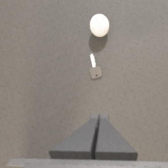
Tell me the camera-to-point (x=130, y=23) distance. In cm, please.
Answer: 29 cm.
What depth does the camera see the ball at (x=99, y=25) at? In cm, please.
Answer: 27 cm.
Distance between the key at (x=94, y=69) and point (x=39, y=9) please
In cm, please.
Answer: 20 cm.
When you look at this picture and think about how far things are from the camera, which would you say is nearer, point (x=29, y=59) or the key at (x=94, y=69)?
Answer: The key at (x=94, y=69).
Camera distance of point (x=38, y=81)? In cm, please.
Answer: 33 cm.
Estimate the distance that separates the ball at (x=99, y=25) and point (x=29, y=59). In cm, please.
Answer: 19 cm.
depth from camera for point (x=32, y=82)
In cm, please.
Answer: 33 cm.
